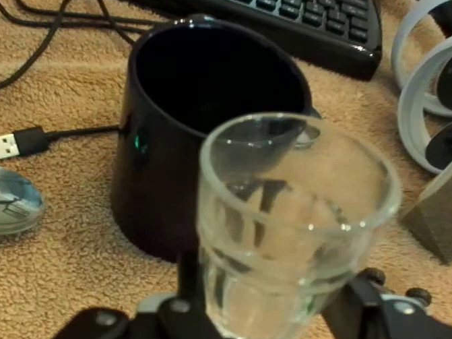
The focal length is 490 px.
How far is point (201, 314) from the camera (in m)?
0.122
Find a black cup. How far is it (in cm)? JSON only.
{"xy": [211, 75], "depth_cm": 25.5}
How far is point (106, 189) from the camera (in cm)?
28.4
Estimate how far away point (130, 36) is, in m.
0.361
